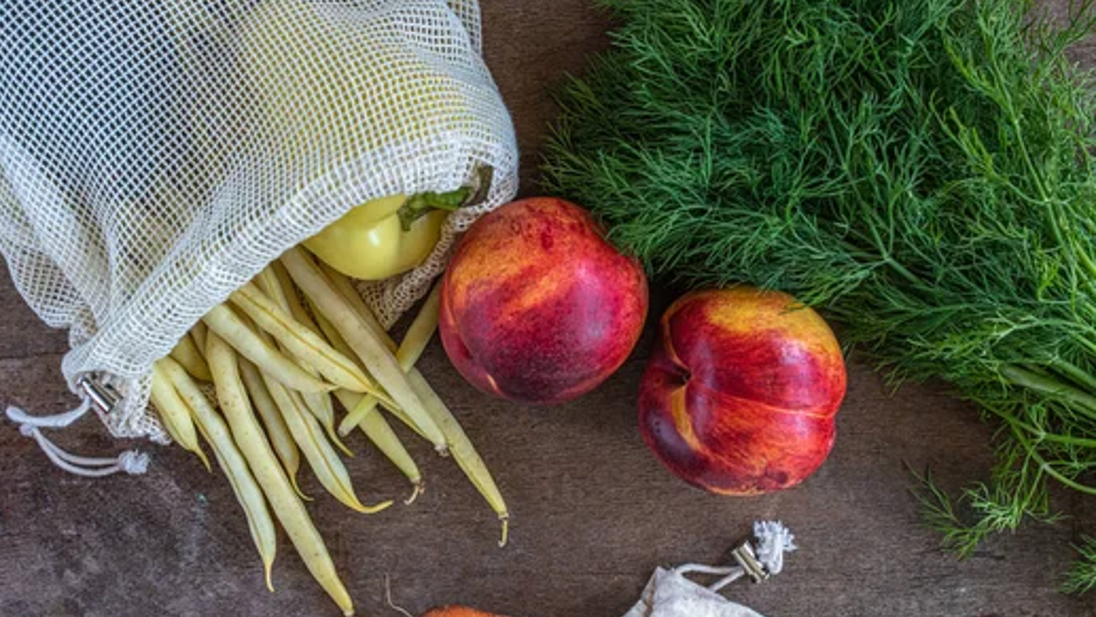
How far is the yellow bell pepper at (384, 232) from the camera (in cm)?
56.4
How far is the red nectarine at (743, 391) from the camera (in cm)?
55.4
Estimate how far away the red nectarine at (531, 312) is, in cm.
55.6
